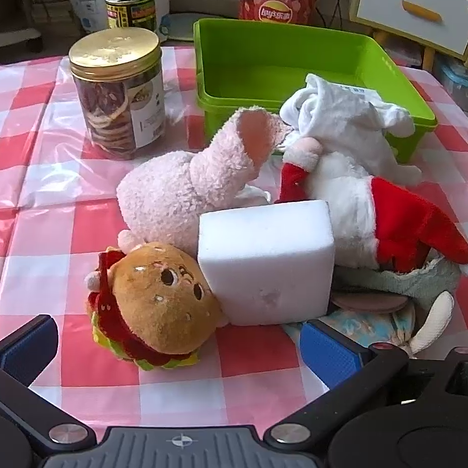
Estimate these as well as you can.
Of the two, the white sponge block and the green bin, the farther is the green bin.
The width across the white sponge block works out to 0.068 m.
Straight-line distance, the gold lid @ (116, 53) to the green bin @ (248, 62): 0.243 m.
